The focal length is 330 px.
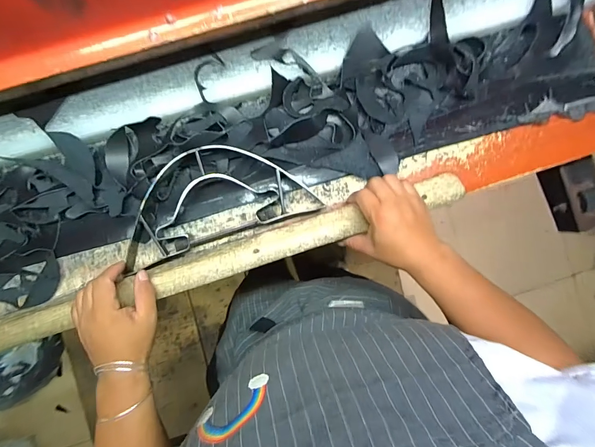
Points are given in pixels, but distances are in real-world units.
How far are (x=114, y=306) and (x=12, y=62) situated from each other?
28.8 cm

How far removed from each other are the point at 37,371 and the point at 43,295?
3.446ft

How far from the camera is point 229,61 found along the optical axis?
0.446 metres

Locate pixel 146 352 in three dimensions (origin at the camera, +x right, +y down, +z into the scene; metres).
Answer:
(-0.175, 0.150, 0.388)

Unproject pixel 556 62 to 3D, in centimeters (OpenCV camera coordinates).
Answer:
(38.4, -23.9, 49.6)

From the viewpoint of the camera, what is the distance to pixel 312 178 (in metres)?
0.469

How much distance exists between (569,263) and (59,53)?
198.6cm

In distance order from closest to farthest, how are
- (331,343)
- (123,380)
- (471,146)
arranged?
(331,343) → (123,380) → (471,146)

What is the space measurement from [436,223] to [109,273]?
1.483 m

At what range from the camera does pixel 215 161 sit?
0.472 metres

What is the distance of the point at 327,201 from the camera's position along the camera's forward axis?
47.7 centimetres

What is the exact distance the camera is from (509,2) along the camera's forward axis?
18.43 inches

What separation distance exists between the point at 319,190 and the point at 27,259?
15.76 inches

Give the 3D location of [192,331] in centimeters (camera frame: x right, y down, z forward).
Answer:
(-41.1, 42.0, 130.6)

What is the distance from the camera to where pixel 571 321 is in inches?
63.87

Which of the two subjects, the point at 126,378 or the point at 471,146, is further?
the point at 471,146

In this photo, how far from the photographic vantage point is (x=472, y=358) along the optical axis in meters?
0.248

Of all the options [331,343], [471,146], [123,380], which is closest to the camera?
[331,343]

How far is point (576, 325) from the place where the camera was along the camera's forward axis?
1.612m

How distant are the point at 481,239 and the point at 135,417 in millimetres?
1762

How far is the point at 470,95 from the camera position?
19.20 inches

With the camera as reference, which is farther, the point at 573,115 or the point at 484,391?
the point at 573,115

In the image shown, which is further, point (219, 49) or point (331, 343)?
point (219, 49)
